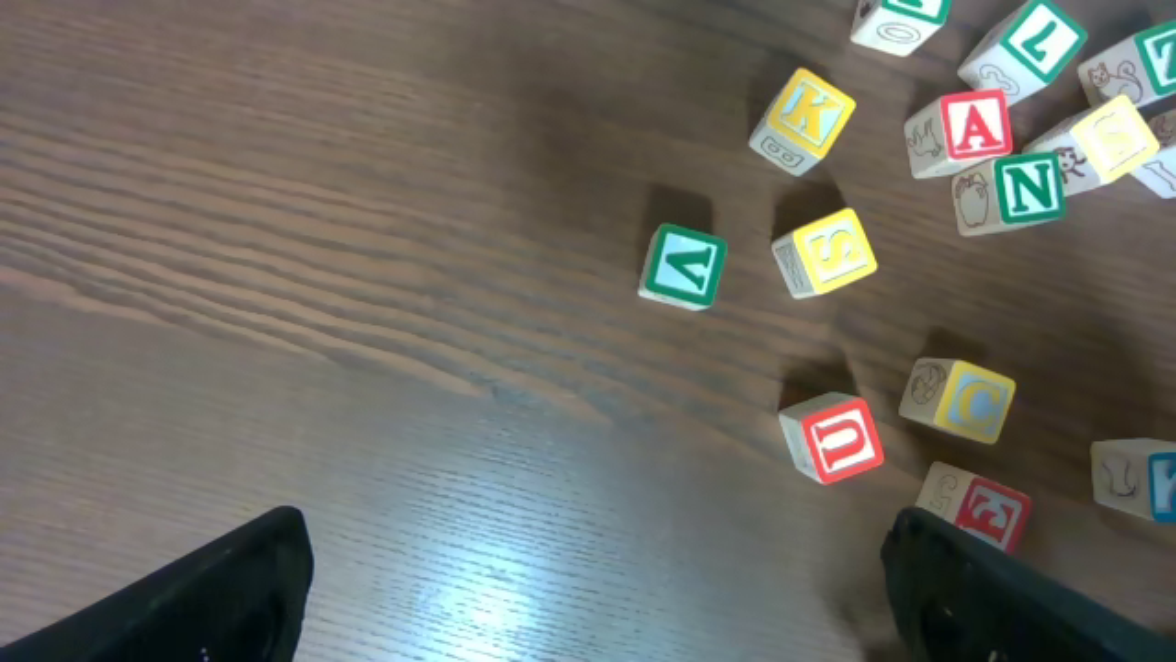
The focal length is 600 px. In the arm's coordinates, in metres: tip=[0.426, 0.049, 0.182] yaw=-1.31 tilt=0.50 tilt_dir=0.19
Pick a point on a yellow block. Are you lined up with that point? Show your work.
Yellow block: at (811, 111)
Going straight down, the gripper lands at: (575, 422)
Gap right in the picture: about 0.102 m
Gap up in the picture: about 0.138 m
Picture right, in the arm's axes = (cos(yaw), sin(yaw)) = (cos(-1.31), sin(-1.31)) = (0.258, -0.966)
Picture up, in the arm's axes = (-sin(yaw), cos(yaw)) = (0.966, 0.258)
Move = gap right * picture right + gap up * picture up = 0.102 * (0.258, -0.966) + 0.138 * (0.966, 0.258) = (0.160, -0.063) m
Target = tip + move = (0.426, 0.049) + (0.160, -0.063) = (0.586, -0.014) m
Length of the move = sqrt(0.160^2 + (-0.063)^2) = 0.172 m
Lined up (within 0.02 m)? 0.172 >= 0.02, so no
